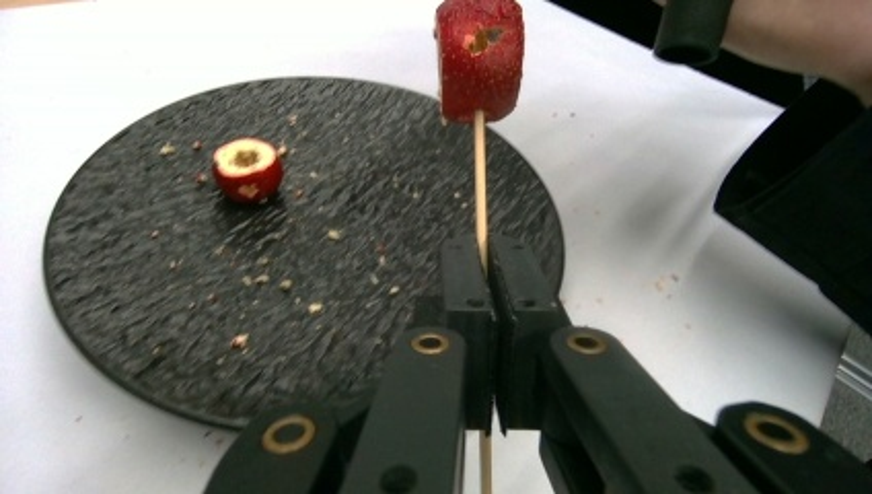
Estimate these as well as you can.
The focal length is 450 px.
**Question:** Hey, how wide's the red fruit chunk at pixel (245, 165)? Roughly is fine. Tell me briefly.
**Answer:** Maybe 28 mm.

